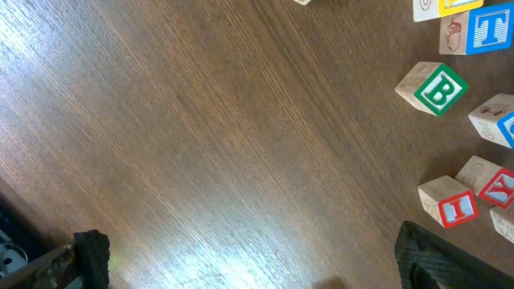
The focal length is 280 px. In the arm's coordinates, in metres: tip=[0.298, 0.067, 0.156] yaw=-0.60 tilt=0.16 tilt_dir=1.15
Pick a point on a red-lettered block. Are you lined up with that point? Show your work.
Red-lettered block: pixel (489, 178)
Where the gripper would land: (248, 129)
Error right in the image ≈ 0.208 m
Error up in the image ≈ -0.033 m
Image right, in the arm's axes = (cos(yaw), sin(yaw)) = (cos(-0.60), sin(-0.60)) = (0.825, -0.565)
Image up, in the arm's axes = (-sin(yaw), cos(yaw)) = (0.565, 0.825)
Move = error right · image right + error up · image up = 0.208 · (0.825, -0.565) + (-0.033) · (0.565, 0.825) = (0.153, -0.145) m
New position = tip + move = (0.298, 0.067) + (0.153, -0.145) = (0.451, -0.078) m
Distance to move = √(0.153² + (-0.145)²) = 0.211 m
Lined up (within 0.02 m)? 0.211 ≥ 0.02, so no
